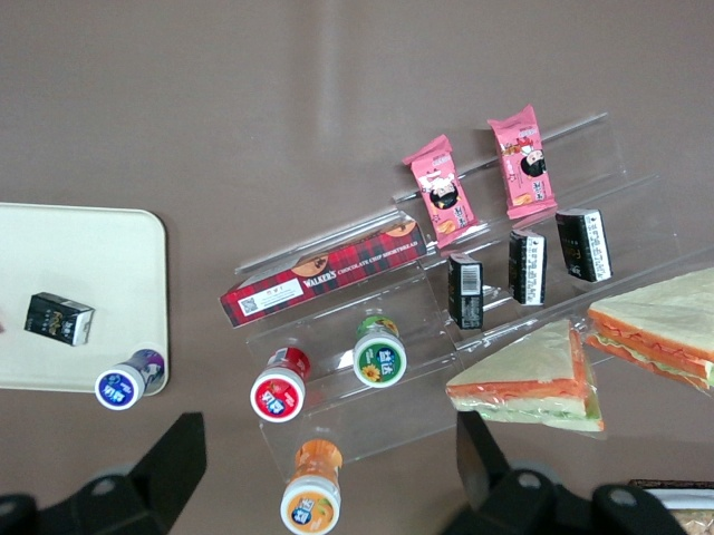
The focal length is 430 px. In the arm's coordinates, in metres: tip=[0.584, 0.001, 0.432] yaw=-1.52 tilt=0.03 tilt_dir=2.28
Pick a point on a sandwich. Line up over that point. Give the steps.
Sandwich: at (537, 381)
Spot straight below the gripper: (362, 271)
Error right in the picture ≈ 0.156 m
Error up in the picture ≈ -0.083 m
Picture right, in the arm's axes = (cos(yaw), sin(yaw)) = (cos(-1.52), sin(-1.52)) = (0.051, -0.999)
Picture up, in the arm's axes = (-sin(yaw), cos(yaw)) = (0.999, 0.051)
Move = error right × picture right + error up × picture up = 0.156 × (0.051, -0.999) + (-0.083) × (0.999, 0.051) = (-0.075, -0.160) m
Goal = tip + move = (0.584, 0.001) + (-0.075, -0.160) = (0.509, -0.159) m
Length of the move = √((-0.075)² + (-0.160)²) = 0.177 m
Lined up before the move (within 0.02 m)? 0.177 ≥ 0.02, so no
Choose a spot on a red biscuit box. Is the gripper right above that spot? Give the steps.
Red biscuit box: at (283, 287)
Spot straight below the gripper: (362, 271)
Error right in the picture ≈ -0.089 m
Error up in the picture ≈ -0.016 m
Picture right, in the arm's axes = (cos(yaw), sin(yaw)) = (cos(-1.52), sin(-1.52)) = (0.051, -0.999)
Picture up, in the arm's axes = (-sin(yaw), cos(yaw)) = (0.999, 0.051)
Move = error right × picture right + error up × picture up = -0.089 × (0.051, -0.999) + (-0.016) × (0.999, 0.051) = (-0.021, 0.088) m
Goal = tip + move = (0.584, 0.001) + (-0.021, 0.088) = (0.563, 0.089) m
Length of the move = √((-0.021)² + 0.088²) = 0.090 m
Lined up (within 0.02 m)? 0.090 ≥ 0.02, so no
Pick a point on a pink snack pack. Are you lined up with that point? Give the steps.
Pink snack pack: at (519, 145)
Spot straight below the gripper: (362, 271)
Error right in the picture ≈ 0.183 m
Error up in the picture ≈ 0.140 m
Picture right, in the arm's axes = (cos(yaw), sin(yaw)) = (cos(-1.52), sin(-1.52)) = (0.051, -0.999)
Picture up, in the arm's axes = (-sin(yaw), cos(yaw)) = (0.999, 0.051)
Move = error right × picture right + error up × picture up = 0.183 × (0.051, -0.999) + 0.140 × (0.999, 0.051) = (0.149, -0.176) m
Goal = tip + move = (0.584, 0.001) + (0.149, -0.176) = (0.733, -0.175) m
Length of the move = √(0.149² + (-0.176)²) = 0.231 m
Lined up (within 0.02 m)? 0.231 ≥ 0.02, so no
